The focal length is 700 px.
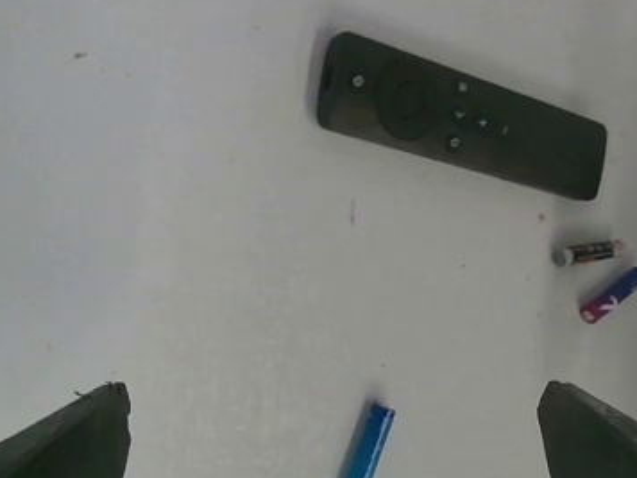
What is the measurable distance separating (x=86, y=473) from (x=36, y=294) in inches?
4.84

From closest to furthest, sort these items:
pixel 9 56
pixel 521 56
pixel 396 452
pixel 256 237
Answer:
pixel 9 56
pixel 256 237
pixel 396 452
pixel 521 56

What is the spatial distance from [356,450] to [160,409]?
87mm

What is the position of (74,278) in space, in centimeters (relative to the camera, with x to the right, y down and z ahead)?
(-8.2, 1.4, 23.8)

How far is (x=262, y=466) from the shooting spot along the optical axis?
270 mm

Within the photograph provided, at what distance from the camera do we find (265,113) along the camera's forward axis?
0.886 feet

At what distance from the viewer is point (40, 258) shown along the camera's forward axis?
0.234m

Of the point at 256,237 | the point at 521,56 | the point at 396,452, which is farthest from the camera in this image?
the point at 521,56

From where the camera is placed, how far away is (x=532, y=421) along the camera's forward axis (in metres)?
0.336

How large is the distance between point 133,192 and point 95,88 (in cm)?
3.6

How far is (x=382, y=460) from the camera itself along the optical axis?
0.968 feet

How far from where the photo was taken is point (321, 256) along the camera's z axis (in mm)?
281

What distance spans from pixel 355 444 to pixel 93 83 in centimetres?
17.2

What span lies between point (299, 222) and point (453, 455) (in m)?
0.132

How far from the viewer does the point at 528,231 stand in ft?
1.089

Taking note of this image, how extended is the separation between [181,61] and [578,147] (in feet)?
0.615

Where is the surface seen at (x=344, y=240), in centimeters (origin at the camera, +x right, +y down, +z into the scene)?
(1.1, 0.1, 28.6)

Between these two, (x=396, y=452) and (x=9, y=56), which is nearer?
(x=9, y=56)

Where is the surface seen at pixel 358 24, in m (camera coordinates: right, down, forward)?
(0.016, -0.085, 0.288)

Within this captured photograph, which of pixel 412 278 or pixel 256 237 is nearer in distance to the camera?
pixel 256 237

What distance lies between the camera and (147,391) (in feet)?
0.819

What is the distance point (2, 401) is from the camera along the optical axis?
228mm
